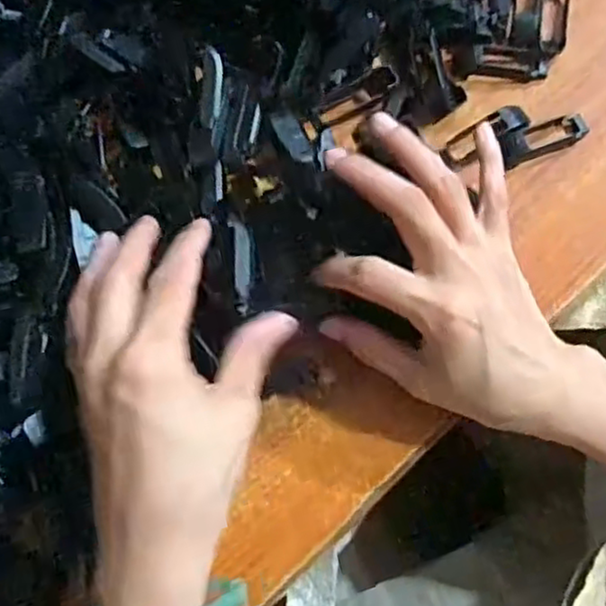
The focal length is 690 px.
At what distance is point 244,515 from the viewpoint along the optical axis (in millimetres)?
351

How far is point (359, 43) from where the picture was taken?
0.393m

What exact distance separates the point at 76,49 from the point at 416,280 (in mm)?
252

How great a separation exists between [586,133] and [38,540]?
35.1 cm

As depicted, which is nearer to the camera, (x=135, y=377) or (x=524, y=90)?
(x=135, y=377)

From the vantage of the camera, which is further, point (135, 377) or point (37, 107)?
point (37, 107)

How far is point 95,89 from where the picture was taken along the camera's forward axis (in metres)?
0.409

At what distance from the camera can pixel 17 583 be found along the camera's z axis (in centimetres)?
34.1

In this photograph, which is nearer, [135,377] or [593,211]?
[135,377]

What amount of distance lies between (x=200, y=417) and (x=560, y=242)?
21.8 cm

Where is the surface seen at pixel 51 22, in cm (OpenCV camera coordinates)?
(-14.1, -16.1, 41.3)

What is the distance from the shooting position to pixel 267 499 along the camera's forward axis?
1.158ft

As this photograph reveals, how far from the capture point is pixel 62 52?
41.2 centimetres

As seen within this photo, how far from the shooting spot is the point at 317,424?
0.359m

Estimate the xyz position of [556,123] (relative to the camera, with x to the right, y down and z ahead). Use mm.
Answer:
(148, -104, 381)

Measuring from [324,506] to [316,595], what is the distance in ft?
0.343

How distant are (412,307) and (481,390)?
1.95 inches

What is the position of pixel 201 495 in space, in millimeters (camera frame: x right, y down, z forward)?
(-37, 73, 274)

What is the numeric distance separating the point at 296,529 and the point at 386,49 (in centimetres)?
26.6

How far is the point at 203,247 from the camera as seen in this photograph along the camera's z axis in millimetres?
312

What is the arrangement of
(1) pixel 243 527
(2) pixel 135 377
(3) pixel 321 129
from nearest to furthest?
(2) pixel 135 377
(1) pixel 243 527
(3) pixel 321 129

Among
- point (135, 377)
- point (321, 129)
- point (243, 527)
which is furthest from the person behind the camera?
point (321, 129)

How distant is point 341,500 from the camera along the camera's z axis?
34.5 centimetres
